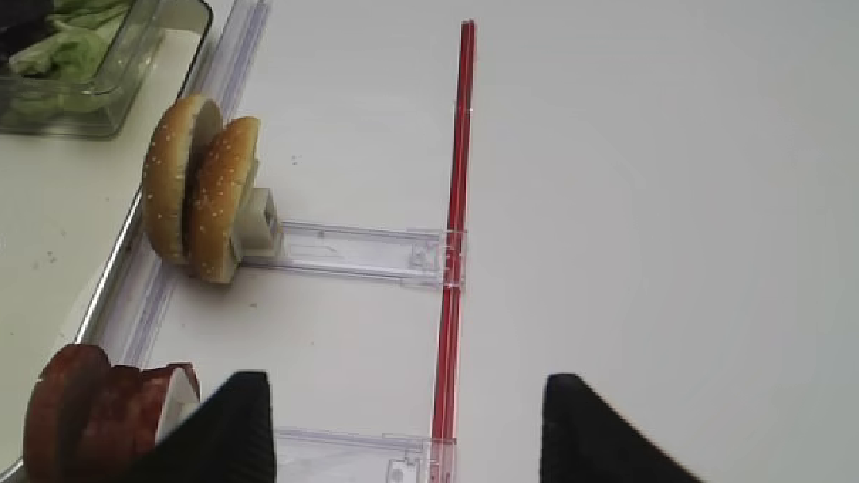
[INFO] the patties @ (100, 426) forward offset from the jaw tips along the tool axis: 5.5 inches
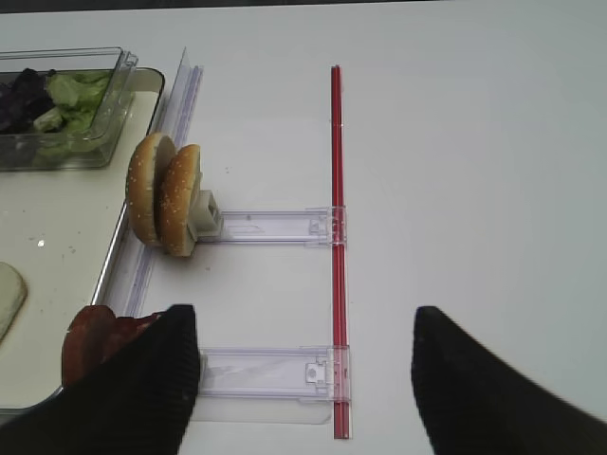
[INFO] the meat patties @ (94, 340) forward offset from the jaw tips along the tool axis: 5.7 inches
